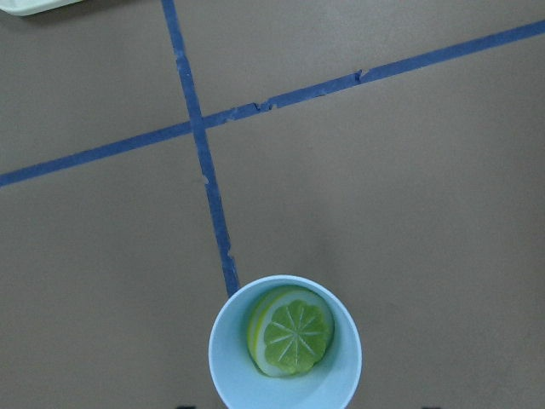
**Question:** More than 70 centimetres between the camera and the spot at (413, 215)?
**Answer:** Nope

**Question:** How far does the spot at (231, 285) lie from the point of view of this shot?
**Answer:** In this image, the depth of the spot at (231, 285) is roughly 30.0 centimetres.

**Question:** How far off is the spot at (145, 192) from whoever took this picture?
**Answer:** The spot at (145, 192) has a depth from the camera of 31.7 centimetres.

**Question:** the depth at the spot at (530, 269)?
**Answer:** Measured from the camera, the spot at (530, 269) is 27.4 centimetres away.

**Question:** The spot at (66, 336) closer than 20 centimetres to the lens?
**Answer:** Nope

